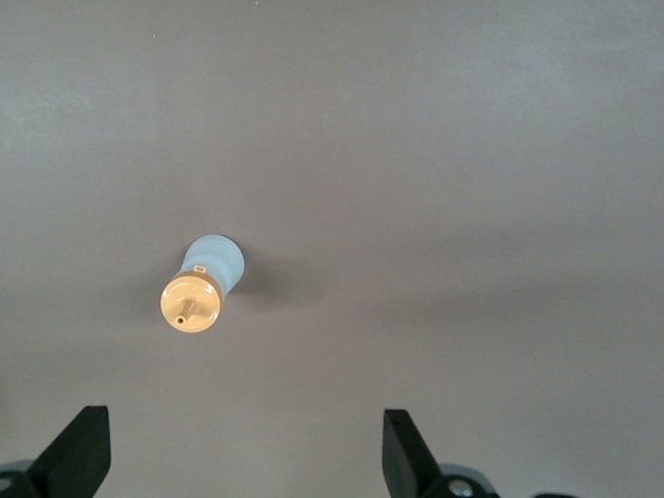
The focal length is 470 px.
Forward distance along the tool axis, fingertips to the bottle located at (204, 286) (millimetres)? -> 241
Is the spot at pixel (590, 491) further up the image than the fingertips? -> no
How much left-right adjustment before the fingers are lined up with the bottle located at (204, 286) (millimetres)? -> 52 left
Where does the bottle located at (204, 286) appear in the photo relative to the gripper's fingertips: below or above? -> above
